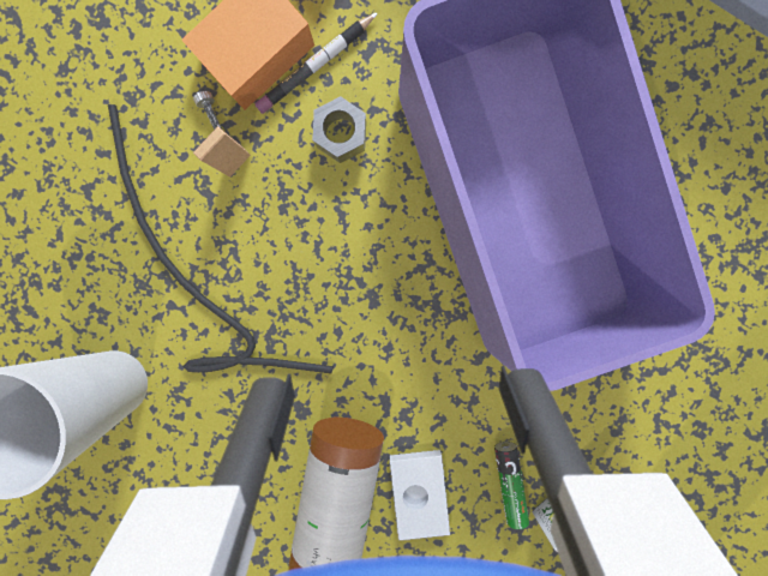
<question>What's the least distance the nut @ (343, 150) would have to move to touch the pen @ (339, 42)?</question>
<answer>about 0.029 m</answer>
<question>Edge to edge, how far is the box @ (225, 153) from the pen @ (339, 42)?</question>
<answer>about 0.030 m</answer>
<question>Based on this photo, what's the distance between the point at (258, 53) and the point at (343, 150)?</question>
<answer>about 0.090 m</answer>
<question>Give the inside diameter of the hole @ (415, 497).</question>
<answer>about 0.021 m</answer>
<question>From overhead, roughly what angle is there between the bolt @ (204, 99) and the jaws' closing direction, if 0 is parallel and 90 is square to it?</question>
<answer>about 67°</answer>
